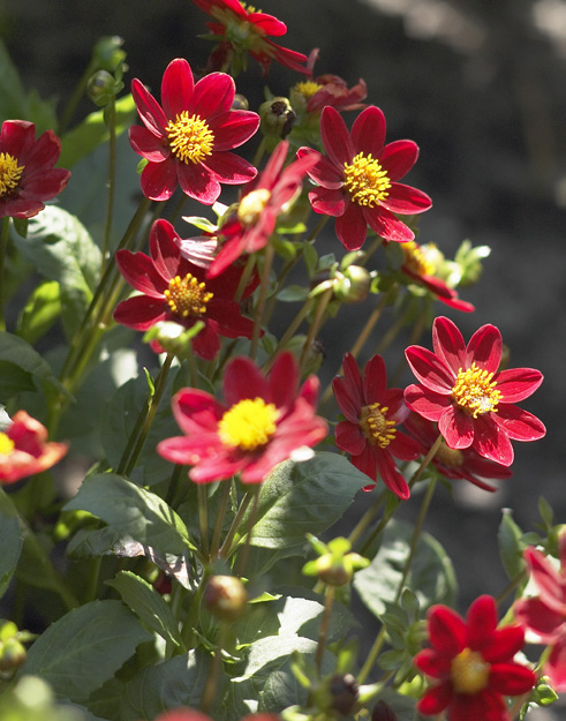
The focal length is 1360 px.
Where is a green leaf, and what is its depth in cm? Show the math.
Location: (85, 648)
Edge pixels: (19, 676), (135, 617)
Apparent size = sqrt((135 - 19)^2 + (676 - 617)^2) = 130 px
True size ≈ 6.4 cm
Depth = focal length * true size / apparent size = 1360 * 6.4 / 130 = 67.0 cm
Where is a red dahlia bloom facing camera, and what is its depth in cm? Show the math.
Location: (246, 422)
Edge pixels: (164, 457), (317, 392)
Apparent size = sqrt((317 - 164)^2 + (457 - 392)^2) = 166 px
True size ≈ 7.1 cm
Depth = focal length * true size / apparent size = 1360 * 7.1 / 166 = 58.2 cm
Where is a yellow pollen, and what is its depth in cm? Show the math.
Location: (248, 423)
Edge pixels: (220, 438), (277, 410)
Apparent size = sqrt((277 - 220)^2 + (438 - 410)^2) = 64 px
True size ≈ 2.7 cm
Depth = focal length * true size / apparent size = 1360 * 2.7 / 64 = 57.4 cm
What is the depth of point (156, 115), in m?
0.72
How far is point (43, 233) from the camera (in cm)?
81.4
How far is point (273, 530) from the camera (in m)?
0.68
